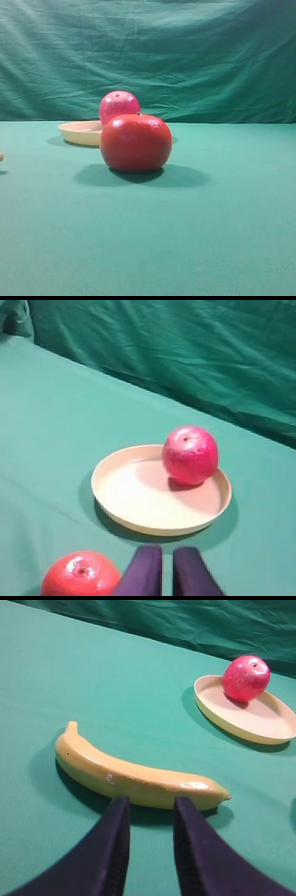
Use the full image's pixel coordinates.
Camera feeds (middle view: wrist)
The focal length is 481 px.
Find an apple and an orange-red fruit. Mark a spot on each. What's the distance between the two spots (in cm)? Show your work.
Apple: pixel (190, 455), depth ≈ 64.3 cm
Orange-red fruit: pixel (79, 587), depth ≈ 42.8 cm
Difference across the image ≈ 15.8 cm
Depth difference = 64.3 − 42.8 = 21.5 cm
Straight-line distance = √(difference across the image² + depth difference²) = √(15.8² + 21.5²) = 26.7 cm
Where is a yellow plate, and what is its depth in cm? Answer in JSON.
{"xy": [145, 502], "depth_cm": 64.7}
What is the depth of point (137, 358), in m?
0.960
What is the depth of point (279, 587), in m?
0.543
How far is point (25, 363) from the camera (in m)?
1.012
